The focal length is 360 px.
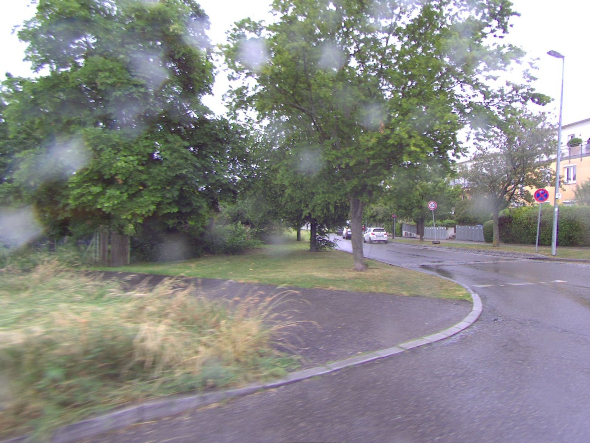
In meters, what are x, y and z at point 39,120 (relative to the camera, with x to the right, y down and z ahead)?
(-9.62, -3.66, 14.34)

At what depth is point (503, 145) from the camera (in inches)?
688

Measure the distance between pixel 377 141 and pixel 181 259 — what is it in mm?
9812

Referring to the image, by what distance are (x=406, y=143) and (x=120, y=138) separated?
987cm

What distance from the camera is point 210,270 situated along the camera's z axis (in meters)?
12.0

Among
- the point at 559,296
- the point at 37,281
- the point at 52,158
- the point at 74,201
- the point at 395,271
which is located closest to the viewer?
the point at 559,296

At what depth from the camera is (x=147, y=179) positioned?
1279cm

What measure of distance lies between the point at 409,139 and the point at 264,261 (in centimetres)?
826

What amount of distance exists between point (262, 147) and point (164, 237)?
19.2 ft

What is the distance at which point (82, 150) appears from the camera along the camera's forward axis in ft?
40.2

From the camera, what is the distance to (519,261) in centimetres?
1319

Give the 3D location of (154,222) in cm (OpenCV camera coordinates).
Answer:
(-538, 4, 1429)

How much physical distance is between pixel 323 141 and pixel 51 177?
9226 mm

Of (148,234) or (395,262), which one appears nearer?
(395,262)

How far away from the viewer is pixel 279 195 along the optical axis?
1788cm

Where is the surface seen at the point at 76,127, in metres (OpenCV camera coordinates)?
(-7.56, -3.12, 13.11)

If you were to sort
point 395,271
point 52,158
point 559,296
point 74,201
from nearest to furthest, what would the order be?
point 559,296, point 395,271, point 74,201, point 52,158

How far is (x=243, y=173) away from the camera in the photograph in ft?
52.6

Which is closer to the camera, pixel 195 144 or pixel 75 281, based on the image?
pixel 75 281

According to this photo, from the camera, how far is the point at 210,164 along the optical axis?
15.2 metres

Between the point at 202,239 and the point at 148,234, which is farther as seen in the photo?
the point at 202,239

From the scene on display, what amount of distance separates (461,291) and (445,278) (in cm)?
158

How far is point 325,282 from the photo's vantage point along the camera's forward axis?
8484mm
